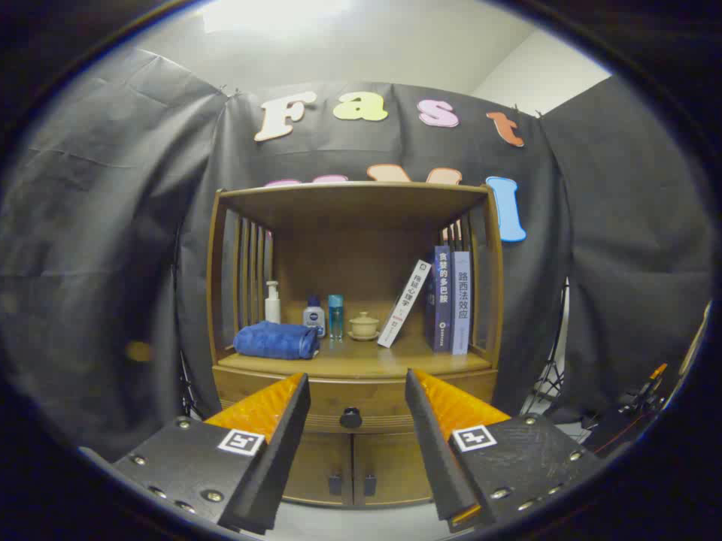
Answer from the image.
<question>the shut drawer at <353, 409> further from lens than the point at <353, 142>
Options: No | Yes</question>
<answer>No</answer>
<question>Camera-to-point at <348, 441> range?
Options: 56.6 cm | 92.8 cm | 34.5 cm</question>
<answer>34.5 cm</answer>
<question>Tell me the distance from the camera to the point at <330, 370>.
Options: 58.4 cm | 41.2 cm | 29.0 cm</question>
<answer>41.2 cm</answer>
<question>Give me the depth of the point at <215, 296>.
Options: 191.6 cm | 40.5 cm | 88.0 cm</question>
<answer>40.5 cm</answer>
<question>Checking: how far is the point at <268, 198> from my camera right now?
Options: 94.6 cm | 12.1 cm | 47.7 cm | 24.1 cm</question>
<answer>47.7 cm</answer>
